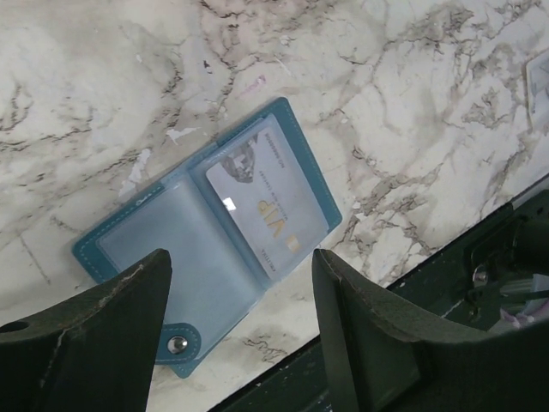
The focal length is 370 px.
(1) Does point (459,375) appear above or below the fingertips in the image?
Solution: below
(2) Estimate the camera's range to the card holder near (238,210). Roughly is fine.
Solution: 23 centimetres
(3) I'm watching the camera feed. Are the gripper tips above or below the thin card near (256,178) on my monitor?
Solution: below
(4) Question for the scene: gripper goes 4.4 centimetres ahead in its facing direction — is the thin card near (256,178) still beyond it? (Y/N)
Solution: Y
